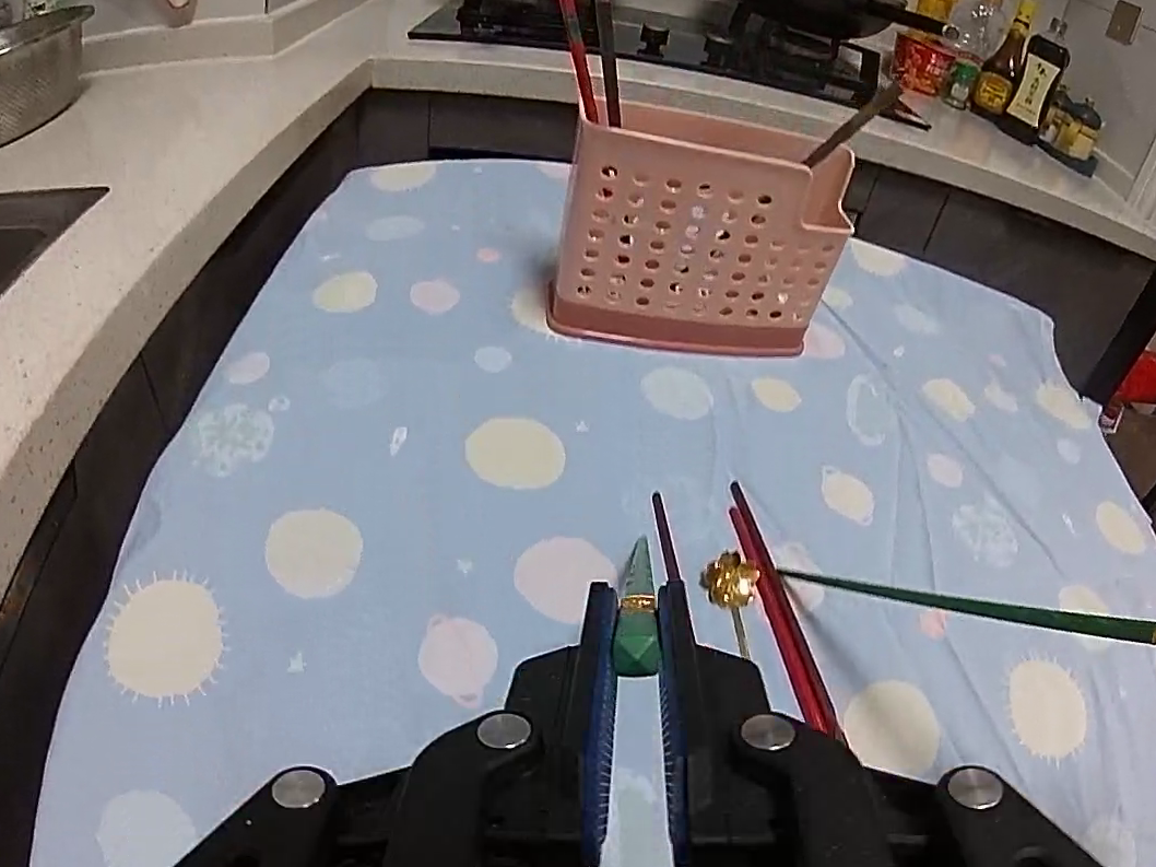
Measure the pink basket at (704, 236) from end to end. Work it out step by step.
Real size ~ 15.8 cm
Opposite edges: (686, 351), (724, 120)
Size in pixels = sqrt((724 - 686)**2 + (351 - 120)**2) = 234 px
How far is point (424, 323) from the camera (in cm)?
41.7
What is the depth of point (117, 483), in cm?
30.9
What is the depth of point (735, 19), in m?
1.035
